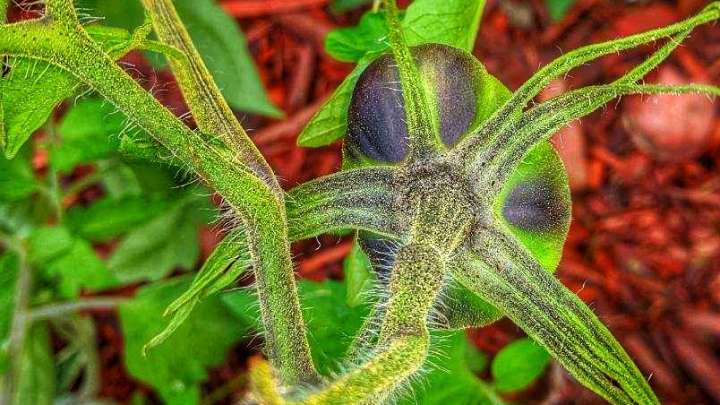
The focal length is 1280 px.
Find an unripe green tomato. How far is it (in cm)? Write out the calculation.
Location: (455, 120)
Opposite edges: (381, 57), (547, 269)
Size in pixels = sqrt((547 - 381)^2 + (269 - 57)^2) = 269 px
Physical size: about 4.2 cm
Depth = focal length * physical size / size in pixels = 1280 * 4.2 / 269 = 20.0 cm
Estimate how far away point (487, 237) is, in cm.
18.2
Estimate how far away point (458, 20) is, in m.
0.232
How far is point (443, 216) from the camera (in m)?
0.180
